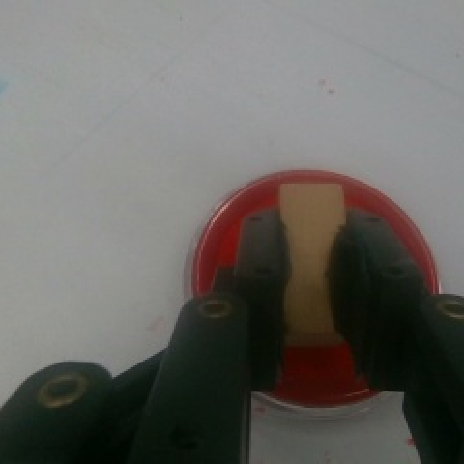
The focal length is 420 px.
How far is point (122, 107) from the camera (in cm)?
17.0
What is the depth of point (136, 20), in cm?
19.3
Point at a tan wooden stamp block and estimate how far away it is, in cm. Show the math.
Pixel: (312, 261)
Edge pixels: (312, 184), (312, 347)
Span in pixels = 347 - 184 = 163 px
True span ≈ 3.7 cm
Distance = focal length * true span / span in pixels = 420 * 3.7 / 163 = 9.5 cm
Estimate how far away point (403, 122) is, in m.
0.179
